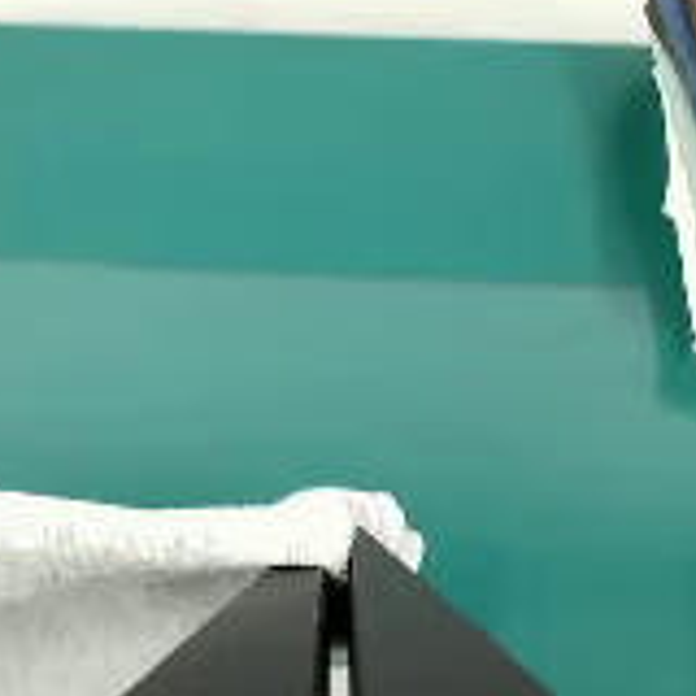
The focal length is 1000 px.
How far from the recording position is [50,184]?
766mm

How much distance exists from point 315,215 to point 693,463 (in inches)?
12.46

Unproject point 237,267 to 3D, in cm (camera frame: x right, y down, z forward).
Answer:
(-8.0, -5.8, 72.0)

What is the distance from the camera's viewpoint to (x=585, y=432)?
0.638m

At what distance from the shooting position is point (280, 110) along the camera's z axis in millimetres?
817

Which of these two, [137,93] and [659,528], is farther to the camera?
[137,93]

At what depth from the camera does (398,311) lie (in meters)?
0.696

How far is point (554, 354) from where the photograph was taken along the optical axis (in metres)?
0.675

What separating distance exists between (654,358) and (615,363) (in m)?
0.026

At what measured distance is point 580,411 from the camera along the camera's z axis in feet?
2.125

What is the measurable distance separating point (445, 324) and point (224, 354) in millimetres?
153

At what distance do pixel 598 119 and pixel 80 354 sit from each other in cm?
44.4

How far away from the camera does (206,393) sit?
0.655m

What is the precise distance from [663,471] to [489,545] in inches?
4.78

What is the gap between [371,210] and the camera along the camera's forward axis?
2.470 ft

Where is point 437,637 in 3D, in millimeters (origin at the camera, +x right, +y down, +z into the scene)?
(11, 36, 124)

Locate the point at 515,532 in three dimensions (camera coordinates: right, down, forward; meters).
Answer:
(0.099, 0.110, 0.595)

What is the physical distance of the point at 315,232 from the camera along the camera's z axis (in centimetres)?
74.0

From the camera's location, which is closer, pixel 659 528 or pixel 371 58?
pixel 659 528

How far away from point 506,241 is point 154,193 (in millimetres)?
267
